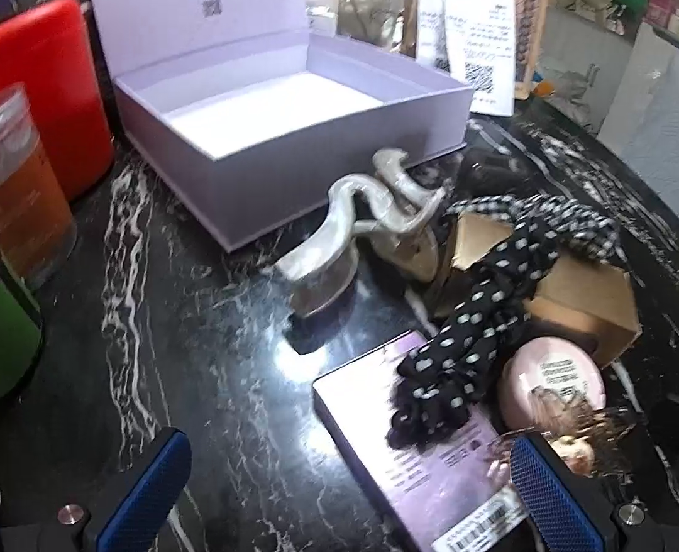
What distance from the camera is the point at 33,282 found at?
0.591 feet

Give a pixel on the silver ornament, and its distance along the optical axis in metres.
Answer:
[349, 234], 0.174 metres

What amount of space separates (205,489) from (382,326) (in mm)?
108

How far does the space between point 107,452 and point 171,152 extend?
0.563 feet

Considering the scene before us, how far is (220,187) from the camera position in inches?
7.11

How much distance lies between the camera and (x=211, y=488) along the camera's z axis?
4.93 inches

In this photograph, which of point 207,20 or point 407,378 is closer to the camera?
point 407,378

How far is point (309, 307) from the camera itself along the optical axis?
0.559 feet

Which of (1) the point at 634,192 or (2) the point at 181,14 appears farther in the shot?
(1) the point at 634,192

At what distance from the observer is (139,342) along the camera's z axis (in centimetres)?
16.7

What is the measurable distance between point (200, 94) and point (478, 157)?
278 millimetres

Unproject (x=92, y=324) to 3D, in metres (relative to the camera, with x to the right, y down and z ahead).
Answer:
(-0.130, 0.022, 0.171)

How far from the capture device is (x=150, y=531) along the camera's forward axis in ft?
0.233

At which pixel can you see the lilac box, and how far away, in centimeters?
(285,145), 19.1 centimeters

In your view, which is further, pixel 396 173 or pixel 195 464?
pixel 396 173

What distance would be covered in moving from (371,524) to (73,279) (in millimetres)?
207

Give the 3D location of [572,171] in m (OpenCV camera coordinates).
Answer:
(0.221, -0.107, 0.314)

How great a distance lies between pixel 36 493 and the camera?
4.32 inches

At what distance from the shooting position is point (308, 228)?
0.737 feet
